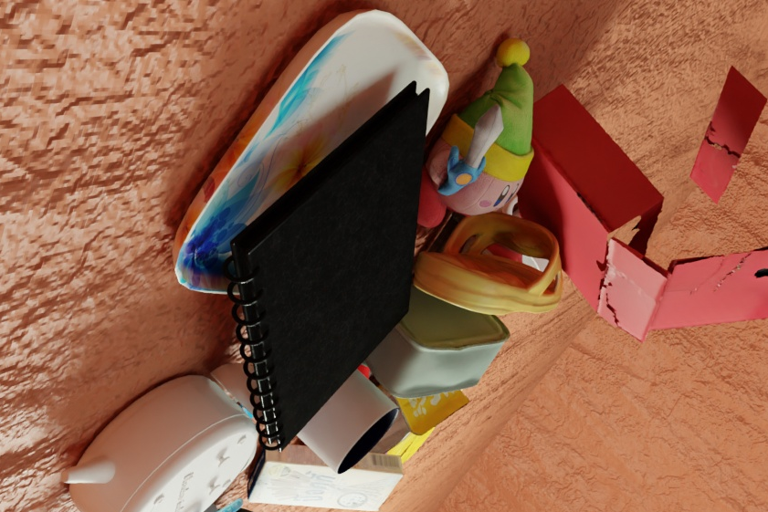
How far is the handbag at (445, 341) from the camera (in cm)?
74.8
